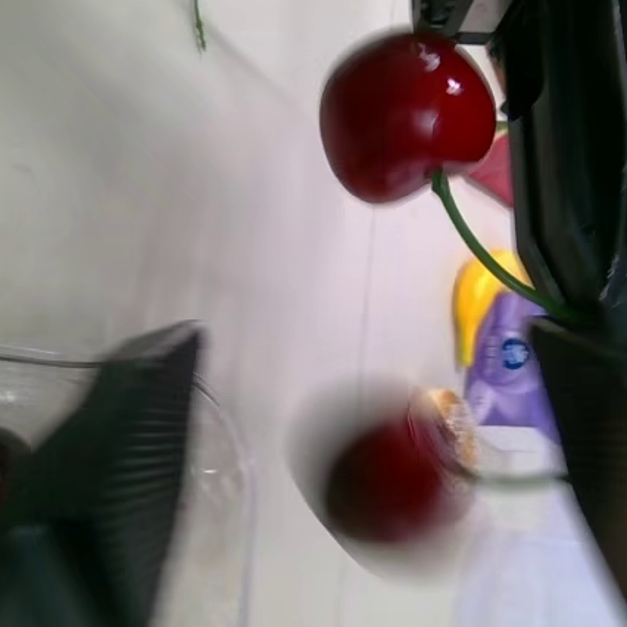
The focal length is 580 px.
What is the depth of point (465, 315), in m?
0.473
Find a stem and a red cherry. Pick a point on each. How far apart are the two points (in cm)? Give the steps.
Stem: pixel (557, 311), depth: about 9.6 cm
Red cherry: pixel (406, 105), depth: about 10.2 cm
Gap across the image: about 4.4 cm
Depth gap = 10.2 - 9.6 = 0.6 cm
Straight-line distance = sqrt(gap across the image^2 + depth gap^2) = sqrt(4.4^2 + 0.6^2) = 4.4 cm
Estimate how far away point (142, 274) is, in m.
0.231
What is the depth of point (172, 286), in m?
0.243
